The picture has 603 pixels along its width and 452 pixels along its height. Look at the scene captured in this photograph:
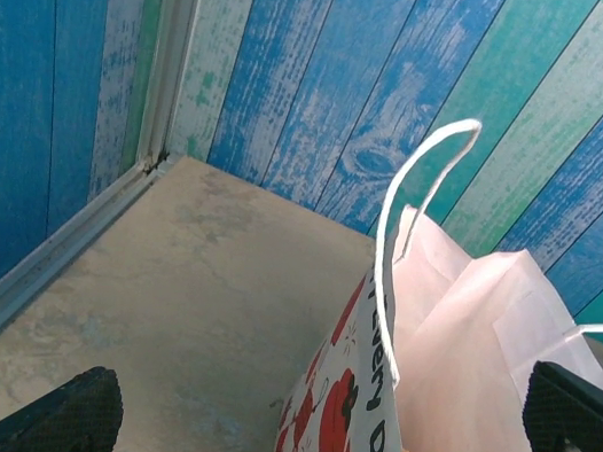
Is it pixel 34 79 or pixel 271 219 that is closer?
pixel 34 79

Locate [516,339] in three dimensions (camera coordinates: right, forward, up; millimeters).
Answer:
(140, 283, -73)

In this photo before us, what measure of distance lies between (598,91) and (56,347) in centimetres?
67.8

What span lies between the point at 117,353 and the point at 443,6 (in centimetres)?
53.4

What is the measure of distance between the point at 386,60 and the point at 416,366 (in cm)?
40.8

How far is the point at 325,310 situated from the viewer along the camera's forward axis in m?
0.563

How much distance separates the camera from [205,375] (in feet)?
1.450

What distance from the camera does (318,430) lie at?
0.868 ft

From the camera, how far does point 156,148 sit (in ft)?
2.309

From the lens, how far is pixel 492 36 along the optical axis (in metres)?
0.545

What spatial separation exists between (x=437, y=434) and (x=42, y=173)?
17.87 inches

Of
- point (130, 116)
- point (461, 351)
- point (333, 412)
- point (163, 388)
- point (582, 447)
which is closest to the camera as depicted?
point (582, 447)

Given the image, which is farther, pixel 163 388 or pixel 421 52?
pixel 421 52

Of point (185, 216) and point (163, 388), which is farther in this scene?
point (185, 216)

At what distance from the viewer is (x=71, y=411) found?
7.9 centimetres

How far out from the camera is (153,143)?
70.0 cm

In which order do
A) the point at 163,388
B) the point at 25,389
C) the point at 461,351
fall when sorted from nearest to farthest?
the point at 461,351, the point at 25,389, the point at 163,388

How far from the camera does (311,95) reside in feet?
2.082

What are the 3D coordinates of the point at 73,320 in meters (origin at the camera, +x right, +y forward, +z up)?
(-0.220, 0.438, -0.092)

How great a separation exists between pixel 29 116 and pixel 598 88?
642mm

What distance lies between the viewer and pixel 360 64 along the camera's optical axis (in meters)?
0.598

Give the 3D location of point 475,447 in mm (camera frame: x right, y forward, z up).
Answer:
(118, 295, -151)

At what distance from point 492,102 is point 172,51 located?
436mm
